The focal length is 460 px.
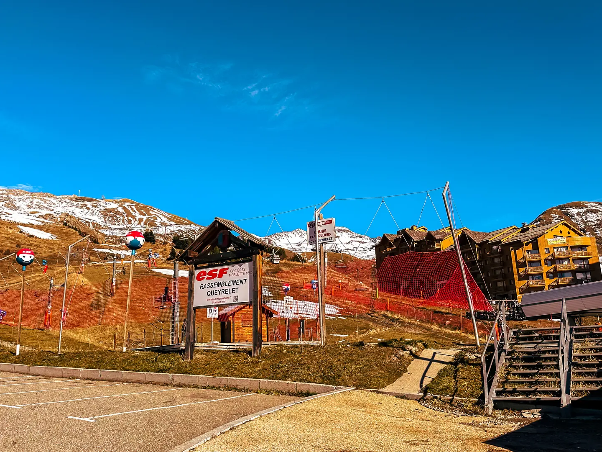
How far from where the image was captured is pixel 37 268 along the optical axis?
75.6 m

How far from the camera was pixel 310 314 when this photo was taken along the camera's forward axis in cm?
3329

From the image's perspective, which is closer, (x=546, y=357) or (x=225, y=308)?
(x=546, y=357)

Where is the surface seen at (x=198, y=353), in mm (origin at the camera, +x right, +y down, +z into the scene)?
(-4267, 5332, 19038)

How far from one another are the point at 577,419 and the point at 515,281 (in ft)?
224

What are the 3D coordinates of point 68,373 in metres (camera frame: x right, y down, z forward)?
(-9.17, 5.82, 17.94)

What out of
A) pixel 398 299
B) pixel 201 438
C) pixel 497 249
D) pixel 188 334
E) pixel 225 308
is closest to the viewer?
pixel 201 438

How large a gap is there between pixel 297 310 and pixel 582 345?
809 inches

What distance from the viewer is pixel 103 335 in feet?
112

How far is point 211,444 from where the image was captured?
24.6 ft

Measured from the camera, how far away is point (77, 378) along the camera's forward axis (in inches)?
684

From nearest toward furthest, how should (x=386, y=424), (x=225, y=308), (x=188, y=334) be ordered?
(x=386, y=424), (x=188, y=334), (x=225, y=308)

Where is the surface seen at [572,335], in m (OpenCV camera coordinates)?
(9.59, 3.89, 16.36)

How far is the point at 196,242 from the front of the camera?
63.2ft

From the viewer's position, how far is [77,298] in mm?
40388

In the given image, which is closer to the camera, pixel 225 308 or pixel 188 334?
pixel 188 334

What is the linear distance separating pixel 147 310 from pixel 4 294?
1612 centimetres

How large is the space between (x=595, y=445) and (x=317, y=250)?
12.8 meters

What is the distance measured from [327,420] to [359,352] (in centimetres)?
789

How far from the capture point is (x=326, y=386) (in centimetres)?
1353

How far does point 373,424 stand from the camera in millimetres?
9619

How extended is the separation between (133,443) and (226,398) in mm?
5486

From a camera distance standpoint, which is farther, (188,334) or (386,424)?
(188,334)
